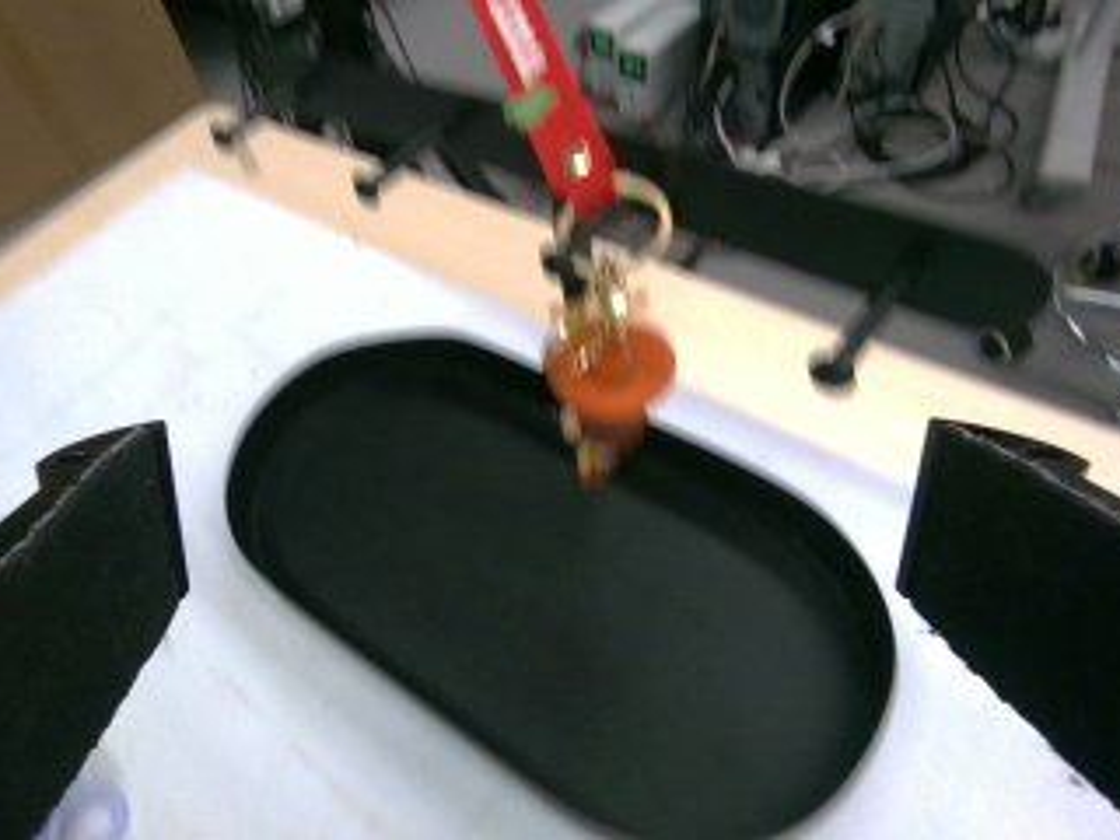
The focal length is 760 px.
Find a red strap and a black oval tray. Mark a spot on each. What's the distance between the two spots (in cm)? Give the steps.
Red strap: at (547, 103), depth: about 19.5 cm
Black oval tray: at (635, 624), depth: about 30.7 cm
Difference across the image: about 17.1 cm
Depth difference = 30.7 - 19.5 = 11.2 cm
Total distance = sqrt(difference across the image^2 + depth difference^2) = sqrt(17.1^2 + 11.2^2) = 20.4 cm
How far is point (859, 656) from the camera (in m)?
0.28
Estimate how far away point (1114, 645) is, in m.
0.07
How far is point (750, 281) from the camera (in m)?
1.23
